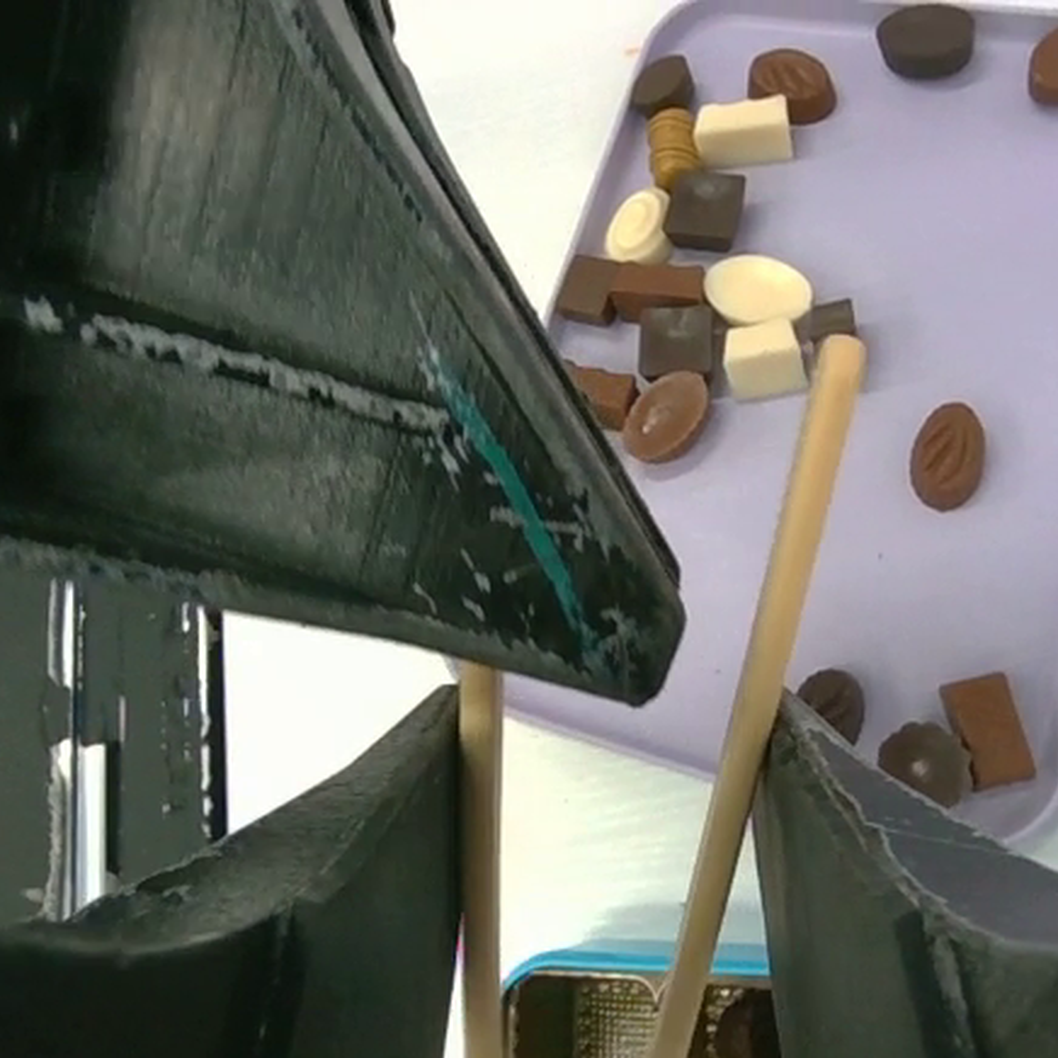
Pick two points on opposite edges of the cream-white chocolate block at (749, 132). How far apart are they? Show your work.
Physical span ≈ 3.5 cm
Edge pixels: (695, 140), (788, 127)
Apparent span = √((788 - 695)² + (140 - 127)²) = 94 px
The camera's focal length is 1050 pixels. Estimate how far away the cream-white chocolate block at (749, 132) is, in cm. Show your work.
Depth = focal length · physical span / apparent span = 1050 · 3.5 / 94 = 39.1 cm
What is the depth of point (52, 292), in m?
0.098
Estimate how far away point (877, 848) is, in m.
0.087
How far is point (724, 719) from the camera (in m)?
0.360
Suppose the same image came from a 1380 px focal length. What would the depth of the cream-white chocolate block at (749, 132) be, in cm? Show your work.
Depth = focal length · physical span / apparent span = 1380 · 3.5 / 94 = 51.4 cm
